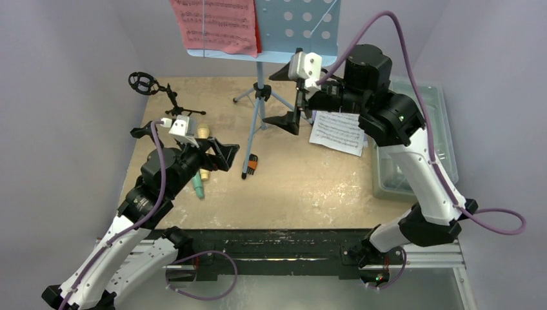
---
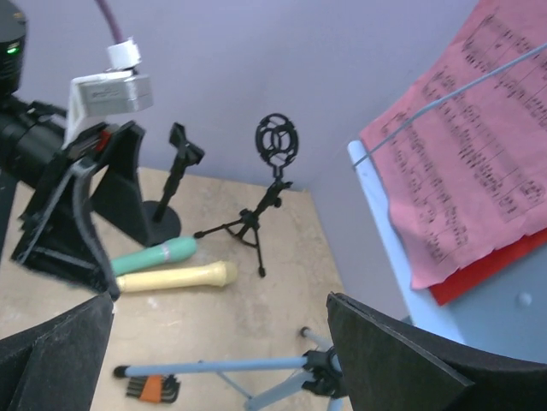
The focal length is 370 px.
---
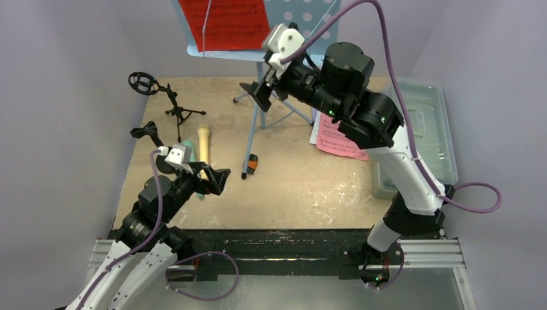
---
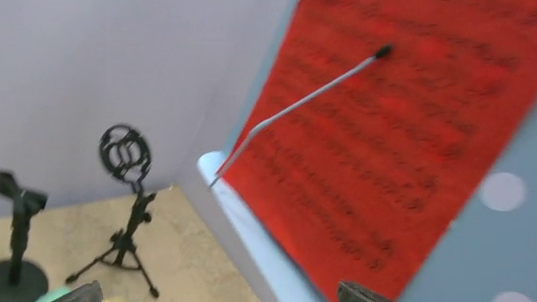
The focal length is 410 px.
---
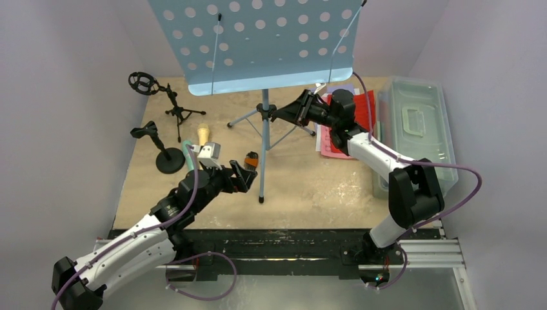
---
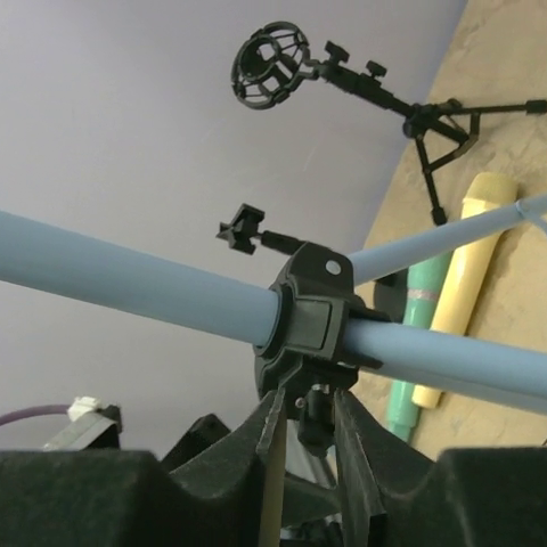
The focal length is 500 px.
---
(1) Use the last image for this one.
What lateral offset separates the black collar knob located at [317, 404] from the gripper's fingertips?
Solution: Right by 0.1 in
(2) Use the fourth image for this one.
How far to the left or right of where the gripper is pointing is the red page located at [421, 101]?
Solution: Right by 4.9 in
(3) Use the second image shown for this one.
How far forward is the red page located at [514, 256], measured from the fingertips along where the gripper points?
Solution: 2.4 in
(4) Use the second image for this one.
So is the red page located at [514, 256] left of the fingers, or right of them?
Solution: Right
